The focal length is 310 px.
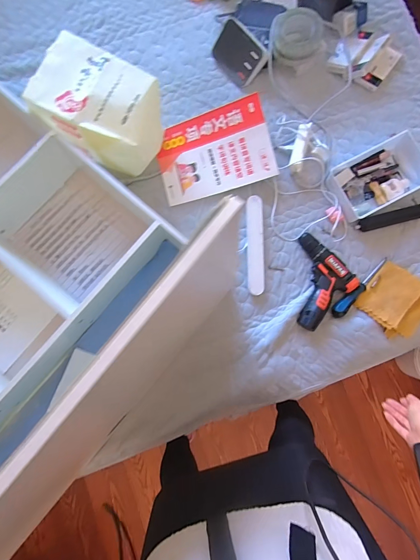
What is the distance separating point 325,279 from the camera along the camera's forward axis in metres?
0.752

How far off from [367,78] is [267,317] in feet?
2.273

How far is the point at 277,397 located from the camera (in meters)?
0.718

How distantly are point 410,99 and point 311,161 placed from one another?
1.061ft

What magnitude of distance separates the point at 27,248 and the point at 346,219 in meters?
0.812

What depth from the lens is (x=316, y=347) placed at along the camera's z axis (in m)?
0.751

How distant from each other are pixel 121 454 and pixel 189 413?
182 mm

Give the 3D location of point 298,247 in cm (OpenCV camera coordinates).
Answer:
(22.9, -8.3, 78.7)

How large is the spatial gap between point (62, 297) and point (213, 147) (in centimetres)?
52.9

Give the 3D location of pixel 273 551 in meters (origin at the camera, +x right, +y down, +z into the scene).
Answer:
(0.073, 0.311, 0.350)

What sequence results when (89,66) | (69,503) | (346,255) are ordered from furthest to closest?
1. (69,503)
2. (346,255)
3. (89,66)

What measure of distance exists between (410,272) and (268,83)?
0.626 meters

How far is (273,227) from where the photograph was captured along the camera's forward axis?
79.2 centimetres

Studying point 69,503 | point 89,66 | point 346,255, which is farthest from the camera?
point 69,503

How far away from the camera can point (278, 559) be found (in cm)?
33.6

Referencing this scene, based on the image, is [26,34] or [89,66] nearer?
[89,66]

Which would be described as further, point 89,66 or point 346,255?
point 346,255

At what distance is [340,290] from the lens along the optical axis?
2.437 ft

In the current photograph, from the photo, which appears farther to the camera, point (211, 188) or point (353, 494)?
point (353, 494)

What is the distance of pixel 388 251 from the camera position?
0.776 meters

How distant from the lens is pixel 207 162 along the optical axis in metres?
0.797

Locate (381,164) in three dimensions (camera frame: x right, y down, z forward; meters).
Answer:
(0.442, -0.296, 0.785)

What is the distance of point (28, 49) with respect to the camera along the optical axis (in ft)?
2.795
